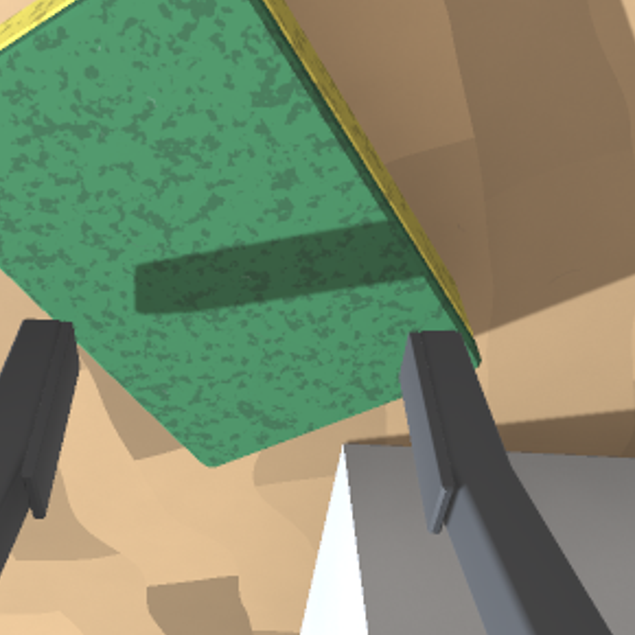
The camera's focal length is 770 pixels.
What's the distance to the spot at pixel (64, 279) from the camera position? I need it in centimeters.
Depth: 14.1 cm.

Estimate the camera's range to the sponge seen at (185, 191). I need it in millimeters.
The depth is 129 mm.

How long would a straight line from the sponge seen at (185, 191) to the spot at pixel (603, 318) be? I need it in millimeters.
Around 113 mm, point to point.

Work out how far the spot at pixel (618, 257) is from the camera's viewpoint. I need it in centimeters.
I'd say 18.2 cm.

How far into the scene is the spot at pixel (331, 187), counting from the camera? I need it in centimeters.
The camera is 13.1 cm from the spot at pixel (331, 187).

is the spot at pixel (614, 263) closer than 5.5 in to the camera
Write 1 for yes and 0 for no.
0

